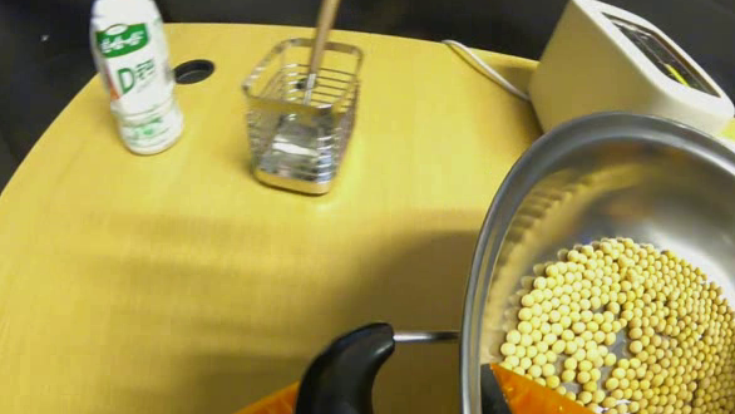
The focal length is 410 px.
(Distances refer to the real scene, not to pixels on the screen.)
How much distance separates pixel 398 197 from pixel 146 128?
0.794 ft

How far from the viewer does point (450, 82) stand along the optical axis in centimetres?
48.7

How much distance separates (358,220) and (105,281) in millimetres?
215

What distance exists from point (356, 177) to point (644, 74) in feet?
0.881

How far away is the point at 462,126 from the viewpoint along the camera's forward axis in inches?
16.97

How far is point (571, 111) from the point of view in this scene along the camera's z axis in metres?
0.369

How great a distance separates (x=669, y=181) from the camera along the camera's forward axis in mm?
199

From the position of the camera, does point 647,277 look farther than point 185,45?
No

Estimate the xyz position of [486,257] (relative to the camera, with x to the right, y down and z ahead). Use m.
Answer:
(0.037, 0.018, 0.123)

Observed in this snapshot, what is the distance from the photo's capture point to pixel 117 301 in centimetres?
25.2

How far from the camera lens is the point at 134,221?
0.978 ft

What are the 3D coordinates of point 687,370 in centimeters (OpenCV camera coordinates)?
(18.1, 11.3, 16.1)

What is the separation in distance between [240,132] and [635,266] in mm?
358

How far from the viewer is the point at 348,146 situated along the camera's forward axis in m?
0.371

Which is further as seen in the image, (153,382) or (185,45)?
(185,45)

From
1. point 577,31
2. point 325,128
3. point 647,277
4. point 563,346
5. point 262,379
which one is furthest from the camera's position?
point 577,31

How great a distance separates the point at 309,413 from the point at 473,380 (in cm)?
4.5

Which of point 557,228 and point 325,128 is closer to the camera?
point 557,228

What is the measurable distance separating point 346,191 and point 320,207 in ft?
0.101

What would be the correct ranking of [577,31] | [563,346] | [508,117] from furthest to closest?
[508,117]
[577,31]
[563,346]

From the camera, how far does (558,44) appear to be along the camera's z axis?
398mm

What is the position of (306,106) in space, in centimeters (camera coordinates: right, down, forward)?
(-4.2, -7.6, 26.3)

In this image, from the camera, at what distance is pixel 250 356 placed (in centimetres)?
24.6
